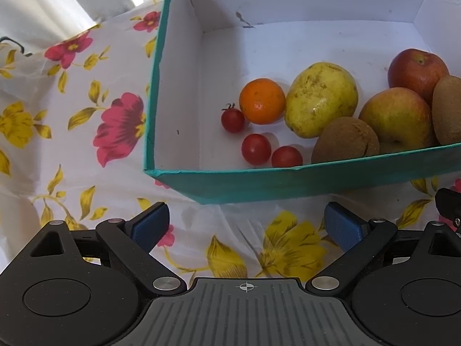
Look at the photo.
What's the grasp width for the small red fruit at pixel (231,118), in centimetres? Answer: 2.1 centimetres
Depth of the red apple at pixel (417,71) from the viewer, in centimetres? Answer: 20.3 centimetres
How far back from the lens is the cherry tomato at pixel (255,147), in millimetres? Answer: 223 millimetres
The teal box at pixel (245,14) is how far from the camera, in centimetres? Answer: 28.3 centimetres
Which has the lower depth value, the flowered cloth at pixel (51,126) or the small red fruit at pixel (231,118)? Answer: the small red fruit
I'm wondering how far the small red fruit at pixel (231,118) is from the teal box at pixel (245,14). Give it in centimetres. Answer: 13.2 centimetres
